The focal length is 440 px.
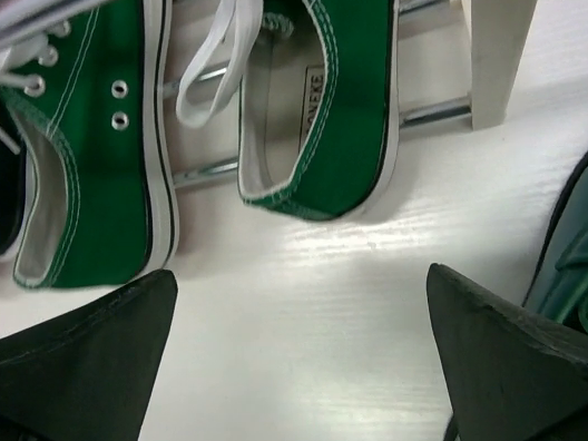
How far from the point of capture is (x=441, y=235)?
0.24 m

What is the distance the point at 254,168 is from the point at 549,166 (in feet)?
0.50

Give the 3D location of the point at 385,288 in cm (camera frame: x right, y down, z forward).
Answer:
(5.2, 3.9, 24.8)

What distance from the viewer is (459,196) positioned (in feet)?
0.77

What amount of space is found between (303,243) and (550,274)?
137 mm

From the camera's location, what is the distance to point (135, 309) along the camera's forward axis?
0.390 feet

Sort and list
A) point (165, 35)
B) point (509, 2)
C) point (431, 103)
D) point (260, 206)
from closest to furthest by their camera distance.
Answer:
point (509, 2) < point (260, 206) < point (431, 103) < point (165, 35)

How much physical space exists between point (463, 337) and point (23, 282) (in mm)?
192

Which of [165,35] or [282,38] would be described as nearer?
[282,38]

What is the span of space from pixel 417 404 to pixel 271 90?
7.29 inches

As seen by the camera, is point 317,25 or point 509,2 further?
point 317,25

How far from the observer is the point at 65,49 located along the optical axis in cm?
21.9

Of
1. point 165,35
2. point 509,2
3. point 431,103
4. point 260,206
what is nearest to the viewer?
point 509,2

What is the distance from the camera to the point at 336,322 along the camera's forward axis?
0.848 feet

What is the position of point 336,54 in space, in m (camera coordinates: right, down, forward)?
(0.017, -0.064, 0.169)

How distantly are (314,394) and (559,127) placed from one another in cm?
20.0

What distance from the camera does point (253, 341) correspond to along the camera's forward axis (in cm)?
27.9

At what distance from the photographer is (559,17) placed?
21.8cm

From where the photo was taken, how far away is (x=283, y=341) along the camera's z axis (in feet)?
0.89

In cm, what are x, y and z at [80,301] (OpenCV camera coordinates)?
(-15.9, 6.0, 33.5)

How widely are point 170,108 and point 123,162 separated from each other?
0.276ft

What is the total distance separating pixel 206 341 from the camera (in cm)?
29.2

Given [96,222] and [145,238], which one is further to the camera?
[145,238]
